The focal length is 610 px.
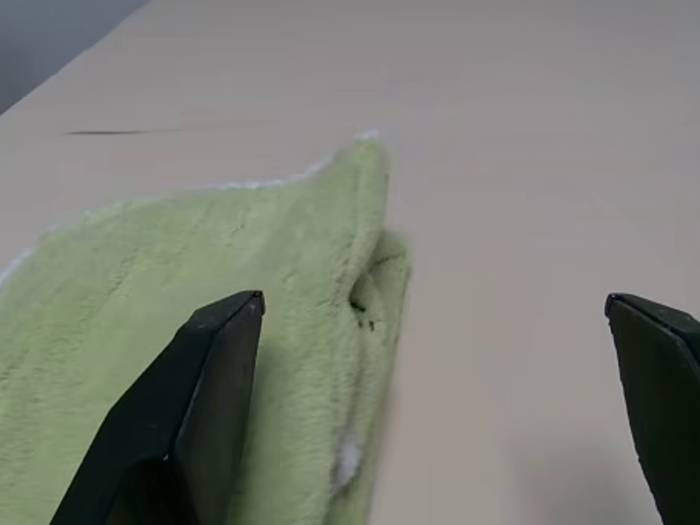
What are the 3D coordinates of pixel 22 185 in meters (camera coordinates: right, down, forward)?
(-0.191, -0.045, 0.358)

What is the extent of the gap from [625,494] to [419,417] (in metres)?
0.063

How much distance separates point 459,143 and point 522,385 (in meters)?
0.198

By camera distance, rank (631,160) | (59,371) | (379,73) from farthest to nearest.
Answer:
(379,73), (631,160), (59,371)

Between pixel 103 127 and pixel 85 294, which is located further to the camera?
pixel 103 127

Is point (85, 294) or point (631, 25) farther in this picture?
point (631, 25)

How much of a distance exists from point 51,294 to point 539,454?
0.156 meters

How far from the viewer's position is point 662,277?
237mm

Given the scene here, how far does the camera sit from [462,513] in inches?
6.46

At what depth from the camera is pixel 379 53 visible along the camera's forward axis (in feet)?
1.756

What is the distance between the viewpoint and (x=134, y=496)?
0.239 ft

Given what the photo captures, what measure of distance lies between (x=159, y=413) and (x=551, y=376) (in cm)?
15.2

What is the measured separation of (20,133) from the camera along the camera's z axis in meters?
0.435

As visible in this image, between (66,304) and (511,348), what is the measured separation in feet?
0.479

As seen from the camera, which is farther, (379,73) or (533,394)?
(379,73)

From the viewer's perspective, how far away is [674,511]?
0.089 m

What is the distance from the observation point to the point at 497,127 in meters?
0.376

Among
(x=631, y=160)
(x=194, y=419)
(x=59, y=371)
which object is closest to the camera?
(x=194, y=419)

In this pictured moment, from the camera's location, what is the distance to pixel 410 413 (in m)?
0.195

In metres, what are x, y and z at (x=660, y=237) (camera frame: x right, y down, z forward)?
(0.138, -0.011, 0.260)

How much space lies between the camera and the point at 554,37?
53.4 centimetres

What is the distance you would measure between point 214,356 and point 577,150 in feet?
0.978

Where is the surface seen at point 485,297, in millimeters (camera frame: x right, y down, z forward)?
(54, 14, 238)
